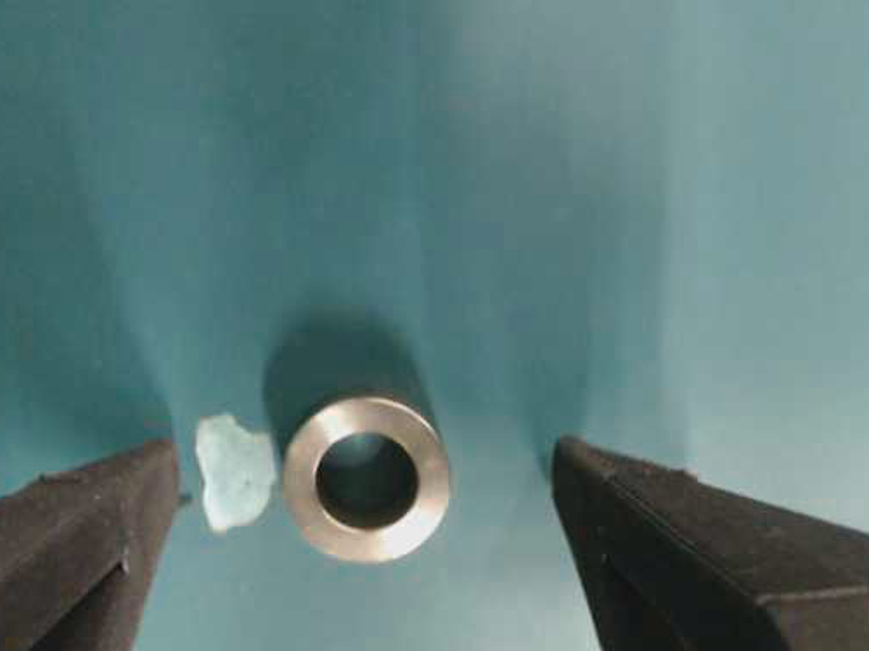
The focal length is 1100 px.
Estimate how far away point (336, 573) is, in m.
0.152
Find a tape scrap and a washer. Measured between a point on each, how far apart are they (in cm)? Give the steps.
Tape scrap: at (227, 470), depth ≈ 14.9 cm
Washer: at (366, 478), depth ≈ 15.0 cm
Gap in the image plane ≈ 1.9 cm
Depth gap = 15.0 − 14.9 = 0.1 cm
Straight-line distance = √(gap in the image plane² + depth gap²) = √(1.9² + 0.1²) = 1.9 cm
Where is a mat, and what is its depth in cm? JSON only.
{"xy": [698, 208], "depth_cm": 14.1}
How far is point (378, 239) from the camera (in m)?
0.140
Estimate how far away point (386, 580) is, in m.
0.152
